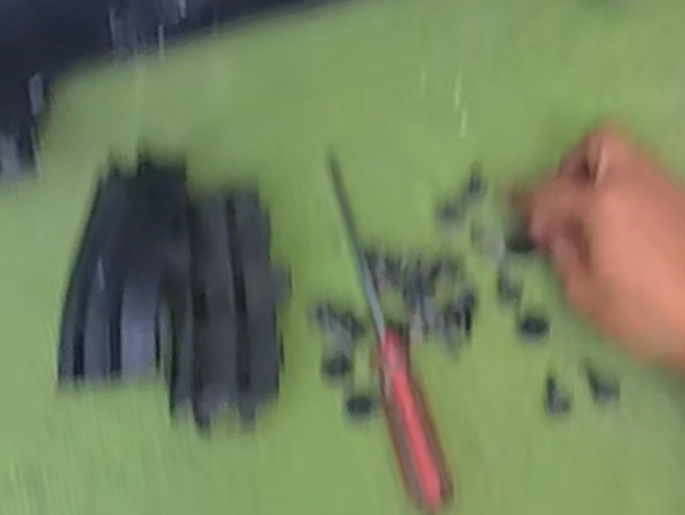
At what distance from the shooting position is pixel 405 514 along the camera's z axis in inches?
19.02

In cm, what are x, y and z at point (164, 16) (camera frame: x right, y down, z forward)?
(-11.9, -16.2, 62.7)

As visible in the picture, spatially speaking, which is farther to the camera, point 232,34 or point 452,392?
point 232,34

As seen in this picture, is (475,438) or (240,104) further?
(240,104)

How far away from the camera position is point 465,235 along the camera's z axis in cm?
54.5

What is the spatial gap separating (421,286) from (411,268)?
0.040 ft

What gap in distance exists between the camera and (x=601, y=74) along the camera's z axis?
1.923 feet

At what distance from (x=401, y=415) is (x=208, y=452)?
104mm

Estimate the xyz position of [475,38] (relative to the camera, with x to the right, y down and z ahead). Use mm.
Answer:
(90, -149, 617)

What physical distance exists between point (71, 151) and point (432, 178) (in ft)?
0.720

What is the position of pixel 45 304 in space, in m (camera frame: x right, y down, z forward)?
(-0.165, 0.026, 0.527)

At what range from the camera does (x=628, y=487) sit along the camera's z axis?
0.482 m

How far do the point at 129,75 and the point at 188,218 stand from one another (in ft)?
0.413

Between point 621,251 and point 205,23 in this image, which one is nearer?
point 621,251

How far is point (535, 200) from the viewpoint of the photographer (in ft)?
1.743

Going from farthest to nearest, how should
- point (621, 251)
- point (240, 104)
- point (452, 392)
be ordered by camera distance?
point (240, 104)
point (452, 392)
point (621, 251)

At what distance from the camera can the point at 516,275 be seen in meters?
0.532

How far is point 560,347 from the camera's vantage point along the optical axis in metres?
0.513

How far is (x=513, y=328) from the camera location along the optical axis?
0.520 meters

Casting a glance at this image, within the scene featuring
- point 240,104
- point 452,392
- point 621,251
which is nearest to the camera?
point 621,251

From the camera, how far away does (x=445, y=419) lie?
1.647 feet

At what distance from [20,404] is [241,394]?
0.396 ft

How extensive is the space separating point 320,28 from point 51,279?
246 millimetres
